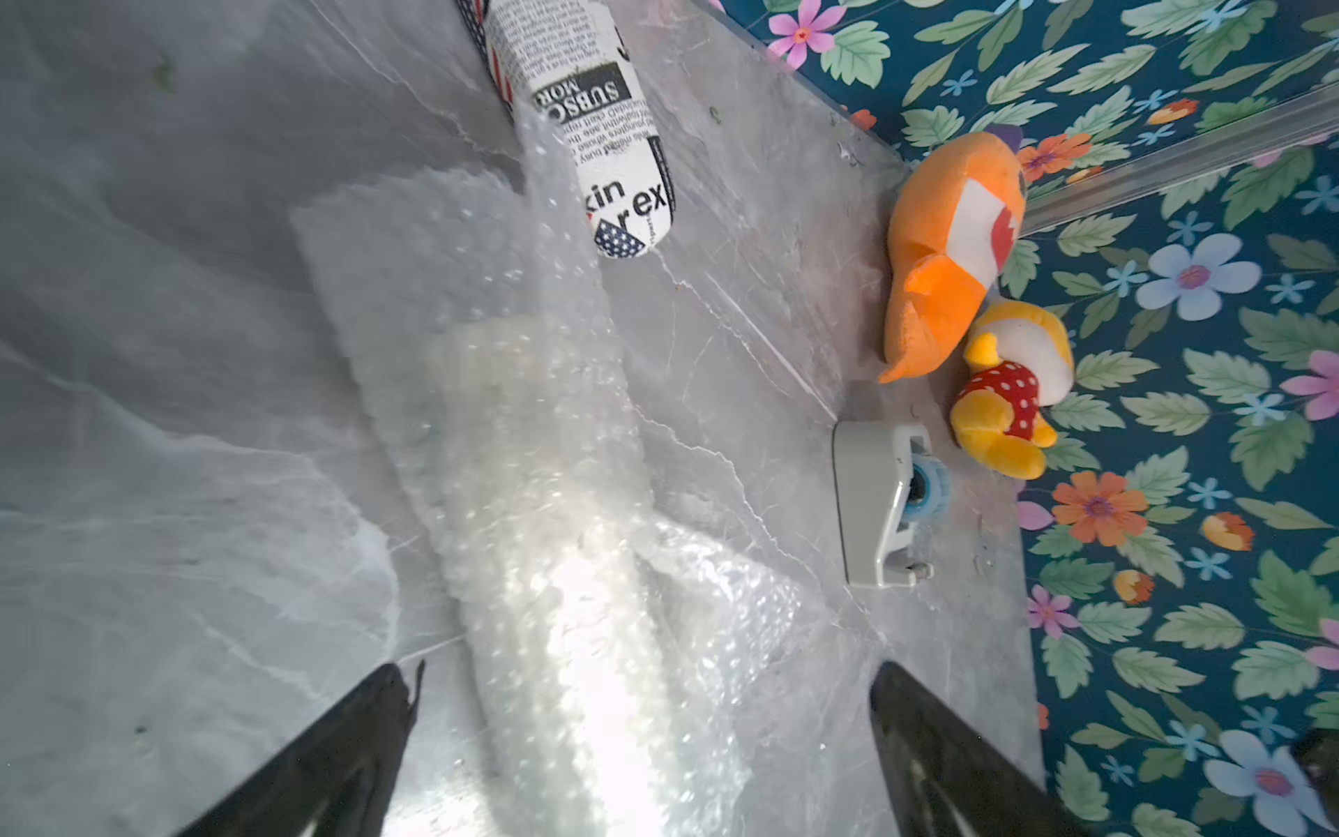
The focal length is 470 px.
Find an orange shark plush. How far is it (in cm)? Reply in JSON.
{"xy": [955, 222], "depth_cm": 37.1}
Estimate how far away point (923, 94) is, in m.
0.443
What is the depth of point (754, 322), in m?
0.318
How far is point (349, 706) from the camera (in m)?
0.077
